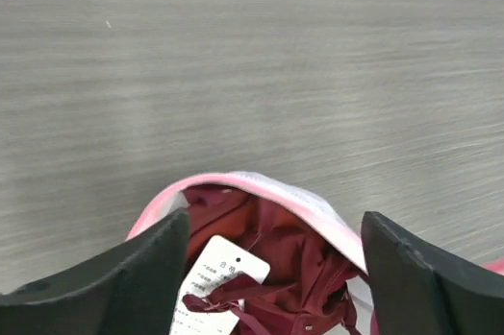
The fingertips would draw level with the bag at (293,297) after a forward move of 1.8cm.
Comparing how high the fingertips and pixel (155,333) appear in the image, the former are higher.
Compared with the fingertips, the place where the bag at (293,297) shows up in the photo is lower.
